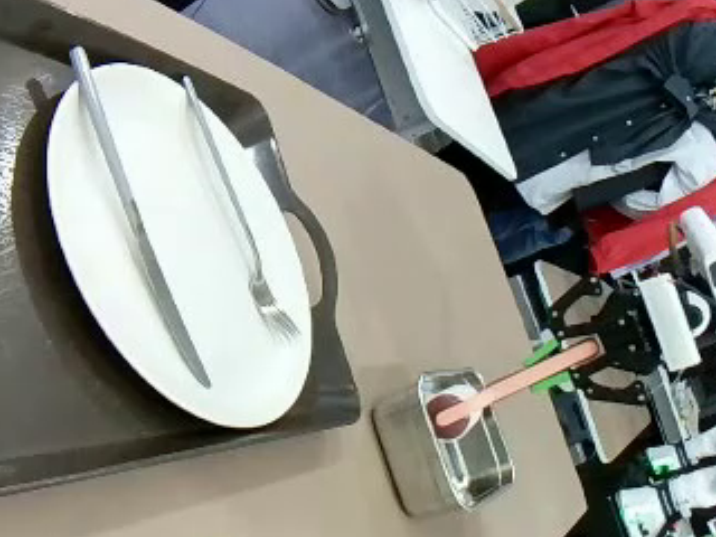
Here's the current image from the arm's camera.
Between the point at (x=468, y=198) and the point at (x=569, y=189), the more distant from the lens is the point at (x=569, y=189).
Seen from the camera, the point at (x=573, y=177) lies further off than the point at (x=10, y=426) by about 1.782 m.
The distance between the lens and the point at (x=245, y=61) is 0.757 m.
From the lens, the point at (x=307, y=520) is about 0.552 m away.
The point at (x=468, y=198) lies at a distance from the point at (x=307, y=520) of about 0.832 m.
